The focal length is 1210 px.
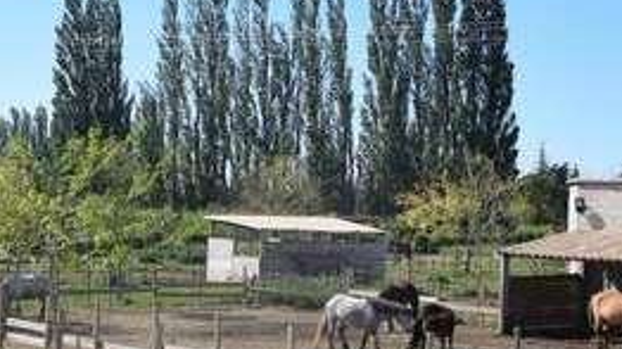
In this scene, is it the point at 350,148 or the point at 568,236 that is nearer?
the point at 568,236

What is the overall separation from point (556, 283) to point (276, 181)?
105 ft

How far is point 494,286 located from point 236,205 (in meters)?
23.4

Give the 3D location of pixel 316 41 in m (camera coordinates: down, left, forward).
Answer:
(-7.55, -0.31, 69.27)

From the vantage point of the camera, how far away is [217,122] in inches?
2746

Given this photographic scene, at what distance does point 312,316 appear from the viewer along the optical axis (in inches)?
1302

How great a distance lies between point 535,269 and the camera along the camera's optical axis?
1946 inches

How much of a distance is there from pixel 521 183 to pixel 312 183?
11159 mm

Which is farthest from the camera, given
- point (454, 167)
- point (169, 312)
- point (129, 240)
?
point (454, 167)

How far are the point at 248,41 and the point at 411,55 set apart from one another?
10.4m

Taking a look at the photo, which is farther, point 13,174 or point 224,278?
point 224,278

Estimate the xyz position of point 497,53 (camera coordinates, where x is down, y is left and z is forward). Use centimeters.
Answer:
(-616, -944, 6279)

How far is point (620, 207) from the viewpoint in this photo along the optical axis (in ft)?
107

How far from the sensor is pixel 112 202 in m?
36.1

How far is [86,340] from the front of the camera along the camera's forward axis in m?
23.2

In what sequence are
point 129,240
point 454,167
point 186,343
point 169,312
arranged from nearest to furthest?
point 186,343 → point 169,312 → point 129,240 → point 454,167

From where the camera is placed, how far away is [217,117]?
6961 centimetres

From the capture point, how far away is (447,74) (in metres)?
63.7

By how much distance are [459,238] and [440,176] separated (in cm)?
510

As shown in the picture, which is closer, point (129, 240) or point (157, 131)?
point (129, 240)

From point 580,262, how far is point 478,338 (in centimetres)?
507

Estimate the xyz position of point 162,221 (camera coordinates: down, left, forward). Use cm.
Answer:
(173, 540, 4389)

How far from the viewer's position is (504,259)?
30522mm
